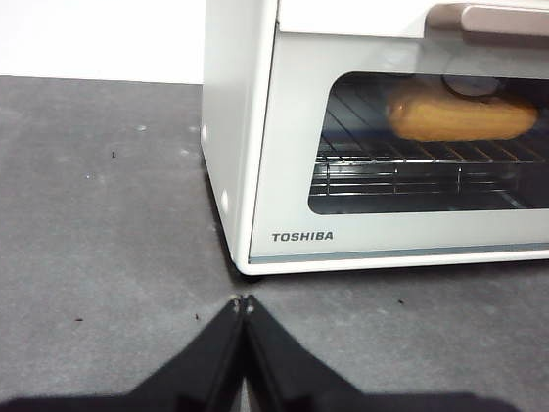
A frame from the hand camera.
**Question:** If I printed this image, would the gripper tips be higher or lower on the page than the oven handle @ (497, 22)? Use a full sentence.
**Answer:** In the image, the gripper tips appear lower than the oven handle @ (497, 22).

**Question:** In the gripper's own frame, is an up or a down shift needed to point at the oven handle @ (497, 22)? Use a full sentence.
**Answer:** For pointing at the oven handle @ (497, 22), the required vertical shift in gripper coordinates is up.

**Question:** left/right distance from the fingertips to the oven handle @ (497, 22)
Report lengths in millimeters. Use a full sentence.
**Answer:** Seen from the wrist camera, the oven handle @ (497, 22) is offset from the fingertips by 111 mm right.

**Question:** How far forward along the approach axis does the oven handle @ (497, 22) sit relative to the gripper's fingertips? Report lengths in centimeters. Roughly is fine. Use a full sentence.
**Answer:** Only counting the approach direction, the oven handle @ (497, 22) is forward of the fingertip plane by 11 cm.

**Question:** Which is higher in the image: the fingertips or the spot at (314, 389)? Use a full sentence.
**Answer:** In the image, the fingertips appear higher than the spot at (314, 389).

